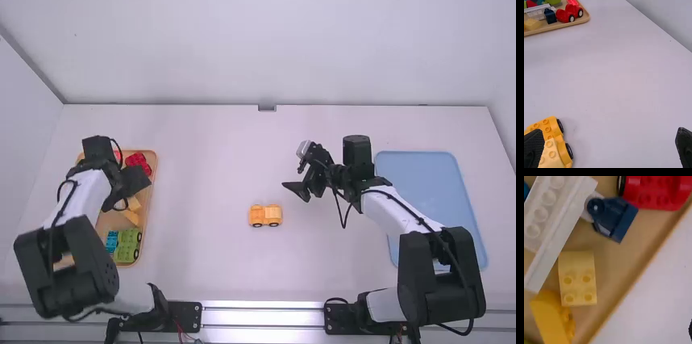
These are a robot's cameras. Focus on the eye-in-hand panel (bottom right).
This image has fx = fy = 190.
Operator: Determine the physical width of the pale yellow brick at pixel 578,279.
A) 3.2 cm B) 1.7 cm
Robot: A) 3.2 cm
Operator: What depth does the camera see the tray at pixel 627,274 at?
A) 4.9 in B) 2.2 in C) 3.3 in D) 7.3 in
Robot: D) 7.3 in
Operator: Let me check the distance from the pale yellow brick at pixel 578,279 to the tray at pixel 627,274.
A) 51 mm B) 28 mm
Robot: A) 51 mm
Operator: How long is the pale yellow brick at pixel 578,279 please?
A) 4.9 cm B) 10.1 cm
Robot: A) 4.9 cm
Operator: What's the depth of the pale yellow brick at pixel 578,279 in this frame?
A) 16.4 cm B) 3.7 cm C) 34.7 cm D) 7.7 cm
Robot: A) 16.4 cm
